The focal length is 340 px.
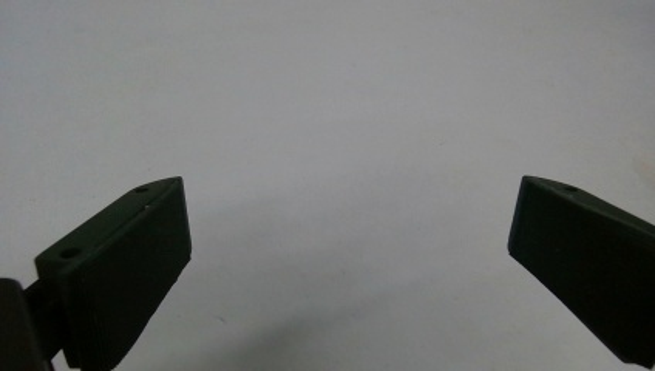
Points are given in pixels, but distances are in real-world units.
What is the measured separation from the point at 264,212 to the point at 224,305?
0.045 metres

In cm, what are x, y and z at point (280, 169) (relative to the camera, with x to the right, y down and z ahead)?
(-2.4, -0.9, 17.3)

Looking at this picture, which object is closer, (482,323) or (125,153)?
(482,323)

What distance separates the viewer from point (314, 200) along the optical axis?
0.545ft

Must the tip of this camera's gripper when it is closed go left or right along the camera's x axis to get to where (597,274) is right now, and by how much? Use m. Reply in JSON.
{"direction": "right", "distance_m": 0.048}

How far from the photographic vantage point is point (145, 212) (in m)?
0.074

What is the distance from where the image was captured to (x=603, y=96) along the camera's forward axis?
23.8 centimetres

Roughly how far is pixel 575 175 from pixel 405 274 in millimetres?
127

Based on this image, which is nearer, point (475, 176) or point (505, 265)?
point (505, 265)

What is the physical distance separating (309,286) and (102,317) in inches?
3.60

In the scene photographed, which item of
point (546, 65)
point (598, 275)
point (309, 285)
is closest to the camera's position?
point (598, 275)

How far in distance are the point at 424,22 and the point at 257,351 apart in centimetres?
25.2

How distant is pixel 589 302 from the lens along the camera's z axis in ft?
0.242

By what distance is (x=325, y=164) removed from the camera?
0.178 meters

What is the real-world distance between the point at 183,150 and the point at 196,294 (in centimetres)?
7.4

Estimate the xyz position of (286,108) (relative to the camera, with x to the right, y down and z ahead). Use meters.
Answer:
(-0.024, -0.045, 0.195)

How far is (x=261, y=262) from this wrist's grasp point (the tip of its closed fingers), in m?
0.062

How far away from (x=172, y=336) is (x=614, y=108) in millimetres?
301

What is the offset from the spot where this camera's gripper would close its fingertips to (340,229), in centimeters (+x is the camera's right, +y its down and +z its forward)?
(-0.4, 1.9, 4.8)

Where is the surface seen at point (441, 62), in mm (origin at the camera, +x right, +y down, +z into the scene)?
(80, -87, 236)

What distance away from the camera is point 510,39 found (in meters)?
0.262

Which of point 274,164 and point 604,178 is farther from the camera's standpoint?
point 604,178

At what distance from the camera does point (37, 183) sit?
0.153 metres

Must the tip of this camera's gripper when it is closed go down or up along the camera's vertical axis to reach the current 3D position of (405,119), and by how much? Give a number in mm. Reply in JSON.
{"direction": "up", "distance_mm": 42}

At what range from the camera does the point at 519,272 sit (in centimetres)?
15.9

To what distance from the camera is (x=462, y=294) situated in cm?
15.1

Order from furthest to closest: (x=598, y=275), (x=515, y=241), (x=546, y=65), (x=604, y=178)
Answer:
1. (x=546, y=65)
2. (x=604, y=178)
3. (x=515, y=241)
4. (x=598, y=275)
